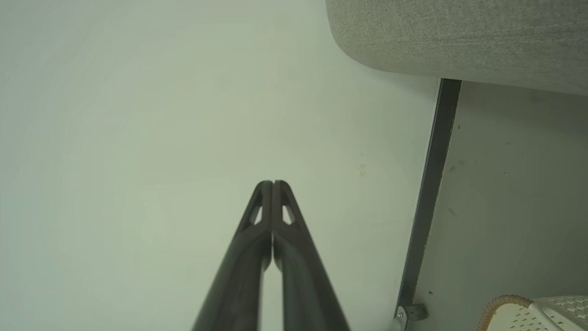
Prompt: How far off is the surface at 291,64 from whoever took this picture? Use inches. Number only.
Response: 21.2

Prompt: depth check: the surface at 249,1 beyond the surface at 236,115?
Response: no

Prompt: Checking: how far is the surface at 568,309 from my camera right now? Use inches. Number only.
Response: 12.4

